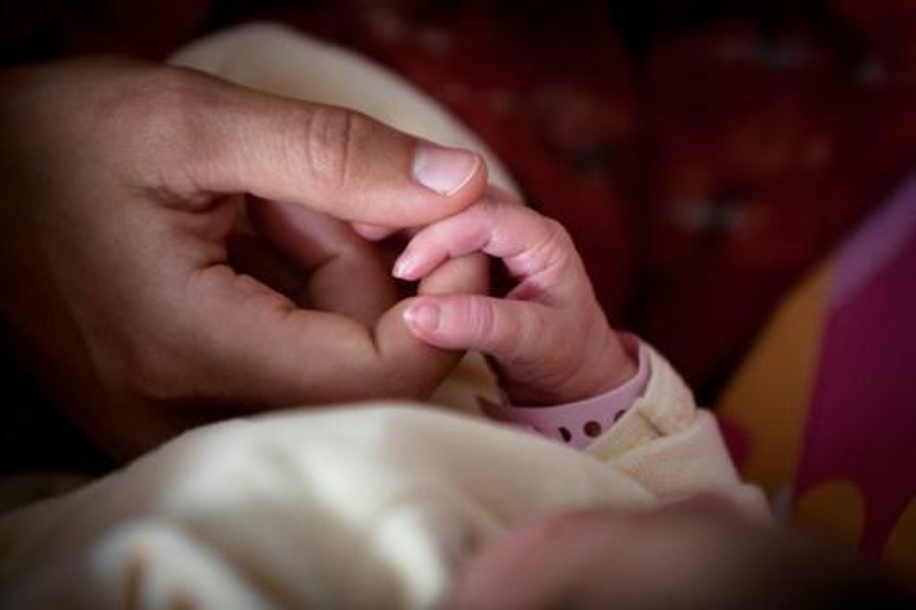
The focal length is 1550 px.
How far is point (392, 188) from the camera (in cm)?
27.7
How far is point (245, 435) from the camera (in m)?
0.254
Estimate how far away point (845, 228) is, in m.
0.398
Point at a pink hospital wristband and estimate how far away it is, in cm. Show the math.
Pixel: (580, 412)
Edges: (494, 419), (648, 381)
Apparent size = √((648 − 494)² + (419 − 381)²) = 159 px
Real size ≈ 3.1 cm
Depth = focal length × real size / apparent size = 1550 × 3.1 / 159 = 30.2 cm
